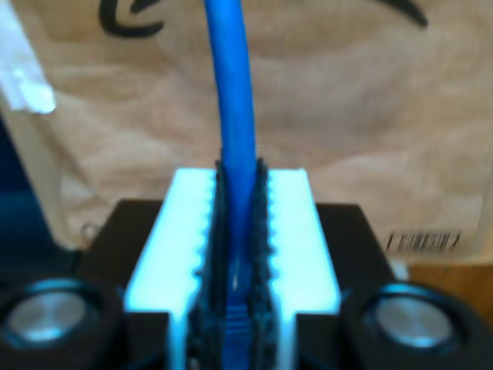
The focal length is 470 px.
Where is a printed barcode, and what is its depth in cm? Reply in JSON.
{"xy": [414, 242], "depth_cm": 59.0}
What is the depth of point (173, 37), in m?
0.402
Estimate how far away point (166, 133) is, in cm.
47.1
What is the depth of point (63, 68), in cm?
43.2
